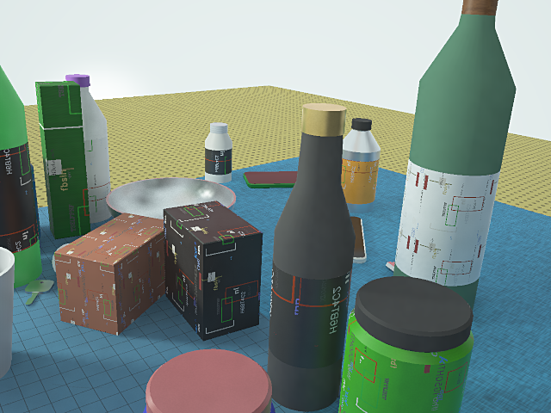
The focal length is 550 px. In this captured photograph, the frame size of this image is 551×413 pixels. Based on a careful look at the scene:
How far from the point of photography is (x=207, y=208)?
0.55 metres

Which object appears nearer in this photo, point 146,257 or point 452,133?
point 452,133

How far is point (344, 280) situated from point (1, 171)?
35.9cm

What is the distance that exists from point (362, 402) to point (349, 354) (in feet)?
0.10

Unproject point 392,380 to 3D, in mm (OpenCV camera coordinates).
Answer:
(74, 110, 347)

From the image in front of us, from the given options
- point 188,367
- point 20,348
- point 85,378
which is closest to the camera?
point 188,367

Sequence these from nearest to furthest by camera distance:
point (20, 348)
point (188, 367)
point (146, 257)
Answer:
point (188, 367) < point (20, 348) < point (146, 257)

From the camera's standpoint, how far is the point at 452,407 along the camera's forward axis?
14.18 inches

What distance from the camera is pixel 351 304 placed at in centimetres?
58.5

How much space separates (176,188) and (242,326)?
0.34m

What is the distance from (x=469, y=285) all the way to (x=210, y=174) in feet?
1.70

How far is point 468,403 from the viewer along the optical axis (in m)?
0.45

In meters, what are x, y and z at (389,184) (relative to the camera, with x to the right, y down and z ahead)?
(0.206, -0.040, 0.992)

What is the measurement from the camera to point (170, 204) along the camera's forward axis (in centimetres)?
80.0

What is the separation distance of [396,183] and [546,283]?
0.39 m

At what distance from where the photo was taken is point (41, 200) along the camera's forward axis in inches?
106.35

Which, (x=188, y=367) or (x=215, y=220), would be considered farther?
(x=215, y=220)

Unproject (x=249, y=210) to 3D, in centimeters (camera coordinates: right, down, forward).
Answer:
(-4.0, 0.6, 83.5)

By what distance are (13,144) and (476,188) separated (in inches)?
17.70

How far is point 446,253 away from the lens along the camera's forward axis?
53.7cm

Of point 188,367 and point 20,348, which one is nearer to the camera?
point 188,367

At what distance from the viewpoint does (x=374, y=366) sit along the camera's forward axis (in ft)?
1.16

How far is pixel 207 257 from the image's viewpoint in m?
0.48
